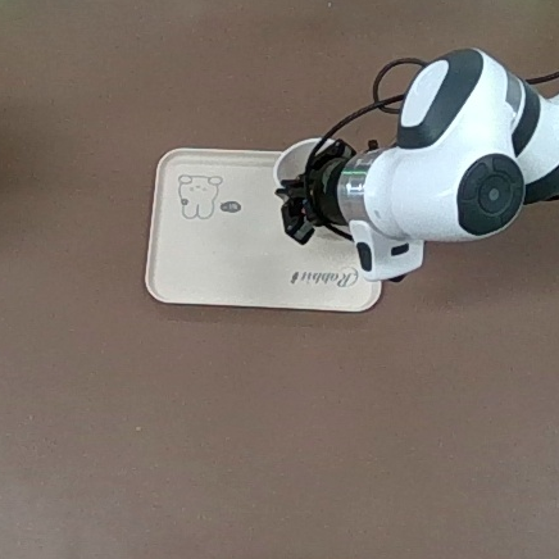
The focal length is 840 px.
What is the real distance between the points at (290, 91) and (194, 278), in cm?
30.9
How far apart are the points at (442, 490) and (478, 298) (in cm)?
24.7
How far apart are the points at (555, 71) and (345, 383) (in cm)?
54.8
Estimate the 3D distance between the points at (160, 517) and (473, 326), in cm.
45.5
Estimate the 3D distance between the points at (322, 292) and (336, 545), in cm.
30.9
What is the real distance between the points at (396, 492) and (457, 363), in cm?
17.8
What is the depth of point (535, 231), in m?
1.13
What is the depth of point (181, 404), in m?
1.06
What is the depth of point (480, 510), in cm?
100.5
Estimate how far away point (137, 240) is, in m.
1.13
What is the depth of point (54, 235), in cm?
113.7
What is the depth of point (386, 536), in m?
0.99
